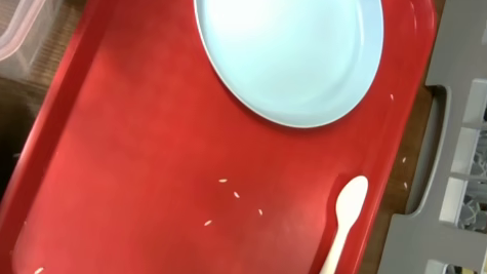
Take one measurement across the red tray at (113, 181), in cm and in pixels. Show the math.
Actual size ≈ 29.9 cm
Opposite edges: (46, 99), (376, 209)
Size in pixels = sqrt((376 - 46)^2 + (209 - 99)^2) = 348 px
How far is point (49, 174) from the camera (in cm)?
22.3
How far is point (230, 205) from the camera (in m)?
0.28
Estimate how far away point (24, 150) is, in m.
0.20
